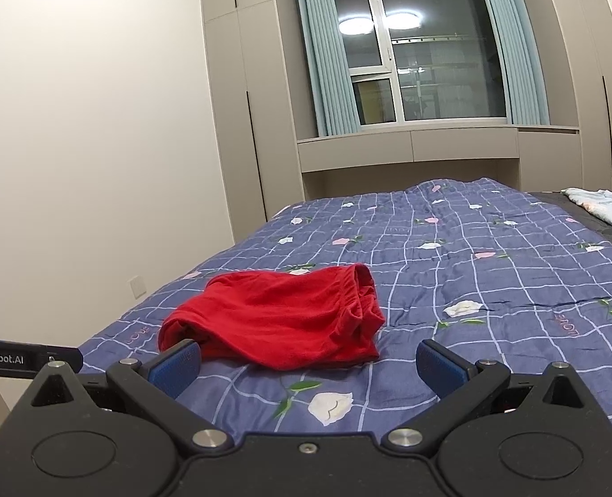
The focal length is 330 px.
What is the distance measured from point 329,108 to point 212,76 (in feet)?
2.829

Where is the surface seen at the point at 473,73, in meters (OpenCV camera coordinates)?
(1.368, -1.459, 2.226)

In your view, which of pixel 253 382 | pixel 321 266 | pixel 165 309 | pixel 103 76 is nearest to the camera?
pixel 253 382

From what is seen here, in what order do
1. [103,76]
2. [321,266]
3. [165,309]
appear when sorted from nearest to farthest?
[165,309], [321,266], [103,76]

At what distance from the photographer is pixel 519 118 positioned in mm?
1902

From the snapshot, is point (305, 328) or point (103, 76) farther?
point (103, 76)

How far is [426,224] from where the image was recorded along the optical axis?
2.841 ft

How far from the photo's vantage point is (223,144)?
212.4cm

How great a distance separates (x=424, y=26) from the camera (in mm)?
2191

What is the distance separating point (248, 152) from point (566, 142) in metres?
2.045

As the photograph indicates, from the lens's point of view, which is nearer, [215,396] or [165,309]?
[215,396]

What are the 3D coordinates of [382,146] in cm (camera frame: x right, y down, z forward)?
(44.7, -60.6, 187.0)

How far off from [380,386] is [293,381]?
0.086 meters

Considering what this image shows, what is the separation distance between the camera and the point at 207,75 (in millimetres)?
1986

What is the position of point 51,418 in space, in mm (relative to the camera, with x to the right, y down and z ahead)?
(-54, 35, 48)

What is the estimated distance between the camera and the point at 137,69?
139.2cm

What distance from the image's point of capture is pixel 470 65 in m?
2.212

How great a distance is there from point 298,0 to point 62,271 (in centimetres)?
247.1

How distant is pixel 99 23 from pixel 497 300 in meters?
1.834

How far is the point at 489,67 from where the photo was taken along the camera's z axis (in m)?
2.171

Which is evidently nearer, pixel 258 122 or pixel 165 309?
pixel 165 309

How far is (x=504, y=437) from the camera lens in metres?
0.049

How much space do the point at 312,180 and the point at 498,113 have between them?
1682 mm
